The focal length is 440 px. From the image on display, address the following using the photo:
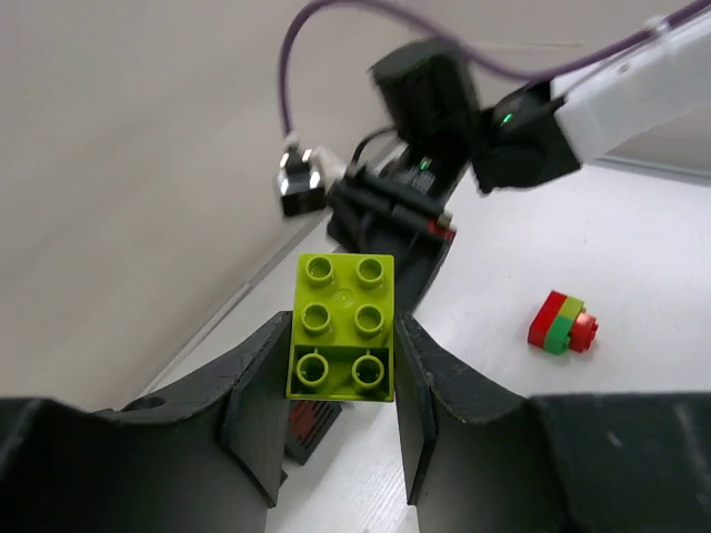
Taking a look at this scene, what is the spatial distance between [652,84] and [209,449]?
1.095 ft

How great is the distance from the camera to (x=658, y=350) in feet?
1.570

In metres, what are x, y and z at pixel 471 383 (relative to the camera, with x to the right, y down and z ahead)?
(0.022, 0.022, 0.084)

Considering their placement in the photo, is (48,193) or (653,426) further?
(48,193)

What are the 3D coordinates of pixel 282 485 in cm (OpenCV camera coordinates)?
(-8.0, 22.5, 45.6)

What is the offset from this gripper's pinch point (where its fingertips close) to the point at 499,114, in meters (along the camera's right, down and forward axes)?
(0.117, -0.141, 0.193)

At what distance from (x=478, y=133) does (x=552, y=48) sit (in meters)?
0.513

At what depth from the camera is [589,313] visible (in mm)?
527

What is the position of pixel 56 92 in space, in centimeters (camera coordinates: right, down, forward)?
(-28.6, -17.0, 40.7)

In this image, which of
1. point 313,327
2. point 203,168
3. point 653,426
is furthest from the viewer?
point 203,168

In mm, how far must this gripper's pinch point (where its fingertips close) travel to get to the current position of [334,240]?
227

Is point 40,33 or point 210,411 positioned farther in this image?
point 40,33

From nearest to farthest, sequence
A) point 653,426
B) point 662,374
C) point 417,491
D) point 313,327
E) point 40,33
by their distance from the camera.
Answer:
point 653,426, point 417,491, point 313,327, point 40,33, point 662,374

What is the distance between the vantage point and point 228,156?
590 millimetres

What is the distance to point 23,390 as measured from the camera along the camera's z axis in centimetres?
47.3

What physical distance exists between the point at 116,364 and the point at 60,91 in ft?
1.072

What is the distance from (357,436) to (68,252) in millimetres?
371

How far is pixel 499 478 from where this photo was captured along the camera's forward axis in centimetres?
4.7

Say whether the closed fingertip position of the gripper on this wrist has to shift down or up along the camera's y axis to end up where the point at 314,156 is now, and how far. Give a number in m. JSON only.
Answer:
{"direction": "up", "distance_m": 0.115}

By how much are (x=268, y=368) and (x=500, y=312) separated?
490 mm

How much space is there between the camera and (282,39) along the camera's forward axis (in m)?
0.600

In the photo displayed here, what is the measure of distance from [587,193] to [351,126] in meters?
0.411

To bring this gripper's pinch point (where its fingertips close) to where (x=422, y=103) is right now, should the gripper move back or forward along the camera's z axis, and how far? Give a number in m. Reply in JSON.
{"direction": "forward", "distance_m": 0.175}

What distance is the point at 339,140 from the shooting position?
773 mm

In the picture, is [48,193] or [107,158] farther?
[107,158]

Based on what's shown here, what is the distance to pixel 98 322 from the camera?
1.695 ft

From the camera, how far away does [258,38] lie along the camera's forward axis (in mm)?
567
